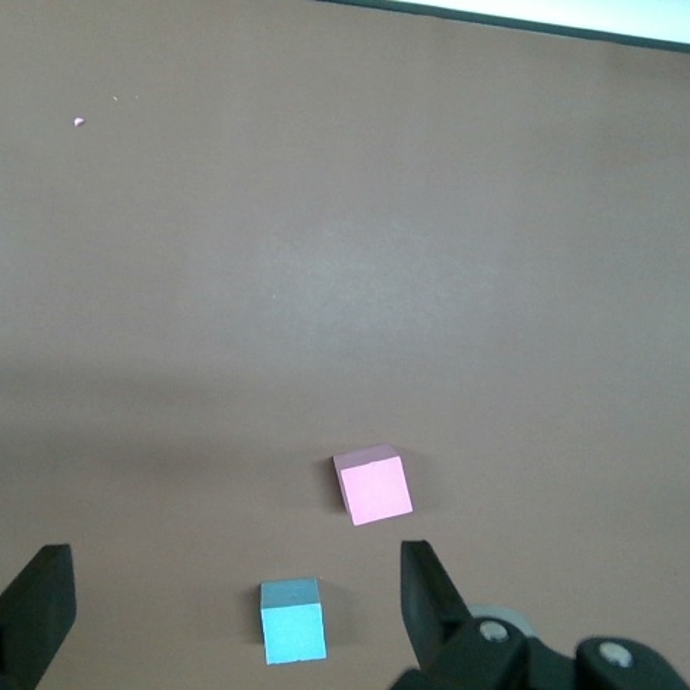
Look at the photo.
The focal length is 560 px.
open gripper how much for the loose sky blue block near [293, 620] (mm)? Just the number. 61
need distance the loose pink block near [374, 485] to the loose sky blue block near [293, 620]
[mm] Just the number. 159
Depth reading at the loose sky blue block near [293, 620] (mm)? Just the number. 557
